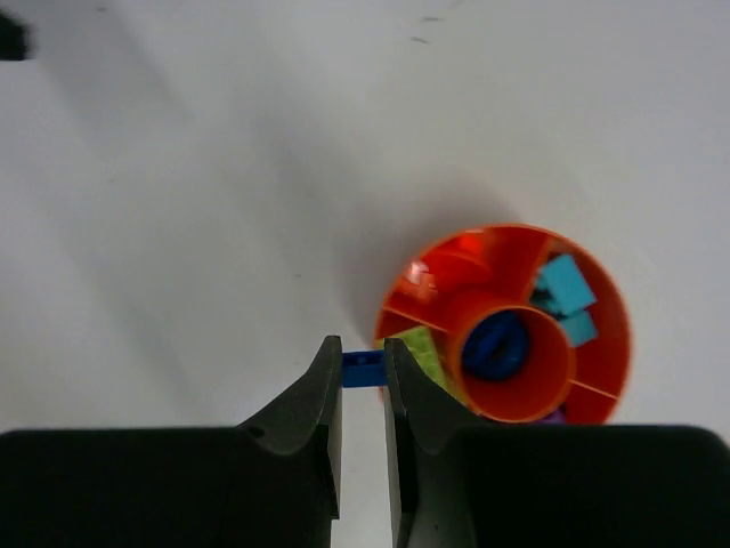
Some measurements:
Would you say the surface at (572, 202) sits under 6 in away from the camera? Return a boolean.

false

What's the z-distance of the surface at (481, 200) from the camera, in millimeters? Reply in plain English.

Seen from the camera, the surface at (481, 200) lies at a depth of 342 mm.

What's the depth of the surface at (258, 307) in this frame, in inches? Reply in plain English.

The estimated depth of the surface at (258, 307) from the camera is 13.9 in.

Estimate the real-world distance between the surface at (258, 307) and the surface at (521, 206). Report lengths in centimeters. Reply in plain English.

The distance of the surface at (258, 307) from the surface at (521, 206) is about 21.8 cm.

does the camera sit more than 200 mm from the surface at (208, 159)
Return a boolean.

true

